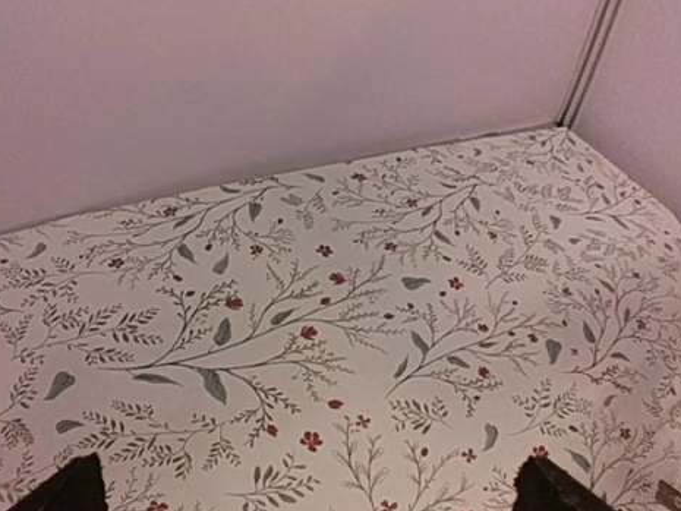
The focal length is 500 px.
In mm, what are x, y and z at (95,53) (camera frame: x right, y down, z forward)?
(-224, -186, 397)

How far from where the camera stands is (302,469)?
0.350 m

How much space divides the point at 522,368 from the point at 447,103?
0.416 metres

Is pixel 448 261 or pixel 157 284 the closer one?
pixel 157 284

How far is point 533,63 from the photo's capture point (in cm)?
75.2

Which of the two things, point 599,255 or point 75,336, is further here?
point 599,255

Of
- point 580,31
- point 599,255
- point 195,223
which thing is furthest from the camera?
point 580,31

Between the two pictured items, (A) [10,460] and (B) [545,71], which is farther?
(B) [545,71]

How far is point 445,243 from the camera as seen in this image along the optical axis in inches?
22.14

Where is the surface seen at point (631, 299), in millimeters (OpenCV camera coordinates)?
(362, 57, 549)

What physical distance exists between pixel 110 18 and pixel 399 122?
0.414m

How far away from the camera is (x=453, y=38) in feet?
2.041

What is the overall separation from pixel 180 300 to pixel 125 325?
0.057m

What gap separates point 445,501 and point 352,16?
0.492 metres

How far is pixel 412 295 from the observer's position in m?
0.496

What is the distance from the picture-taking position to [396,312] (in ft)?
1.564

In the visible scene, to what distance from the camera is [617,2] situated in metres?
0.730

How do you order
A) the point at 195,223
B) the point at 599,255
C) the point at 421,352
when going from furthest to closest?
1. the point at 599,255
2. the point at 195,223
3. the point at 421,352

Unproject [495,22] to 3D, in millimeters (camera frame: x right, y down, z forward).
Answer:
(227, -331, 642)

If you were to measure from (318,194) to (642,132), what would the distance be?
0.631 meters

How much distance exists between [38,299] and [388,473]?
0.346m

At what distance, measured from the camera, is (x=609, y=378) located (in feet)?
1.497

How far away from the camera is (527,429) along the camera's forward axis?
40.3 cm
